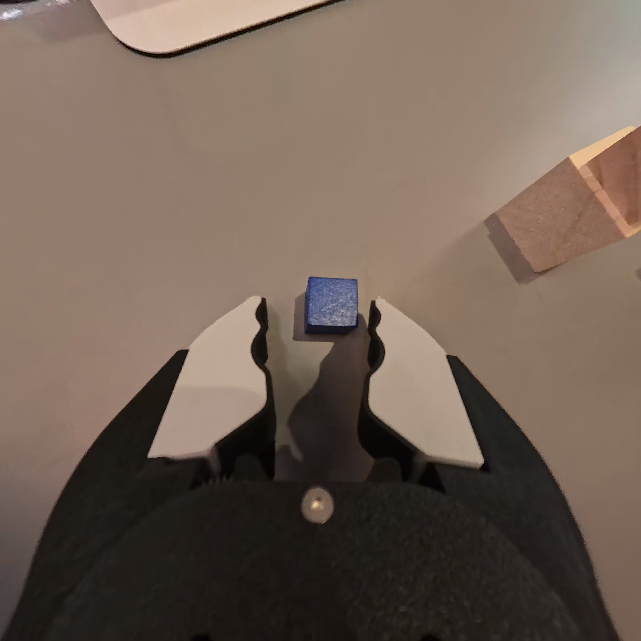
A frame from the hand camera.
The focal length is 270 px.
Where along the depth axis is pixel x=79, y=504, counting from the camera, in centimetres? 5.2 cm.
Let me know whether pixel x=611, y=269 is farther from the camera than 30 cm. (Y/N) N.
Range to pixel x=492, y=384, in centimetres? 16.2 cm.
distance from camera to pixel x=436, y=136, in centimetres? 19.1 cm.
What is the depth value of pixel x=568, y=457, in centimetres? 16.0 cm.
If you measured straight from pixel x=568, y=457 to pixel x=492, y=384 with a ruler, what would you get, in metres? 0.061 m.
